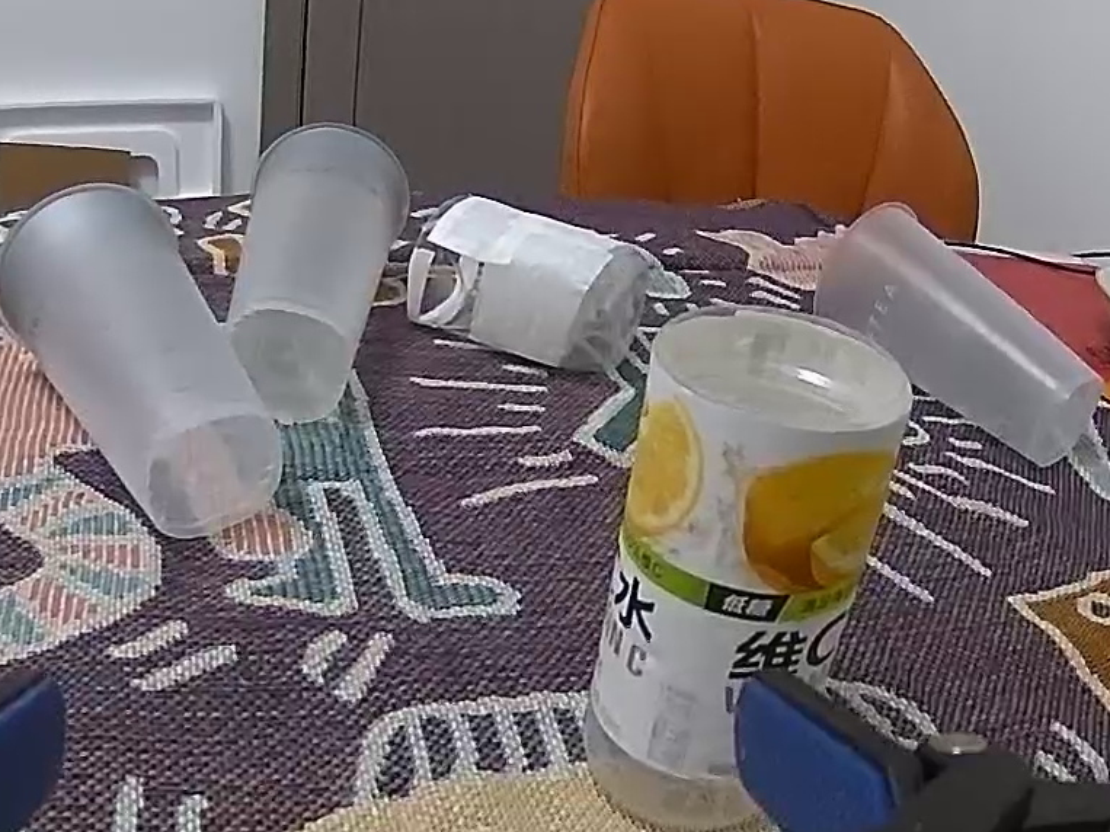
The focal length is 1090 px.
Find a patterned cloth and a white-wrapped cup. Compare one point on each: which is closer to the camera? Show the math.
Patterned cloth: pixel (325, 709), depth ≈ 31.0 cm
White-wrapped cup: pixel (534, 288), depth ≈ 49.3 cm
Depths: 31.0 < 49.3
Answer: patterned cloth
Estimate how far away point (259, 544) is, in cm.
38.1
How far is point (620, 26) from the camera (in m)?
0.945
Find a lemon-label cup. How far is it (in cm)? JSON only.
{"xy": [768, 432], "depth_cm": 21.4}
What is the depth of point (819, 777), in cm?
11.1
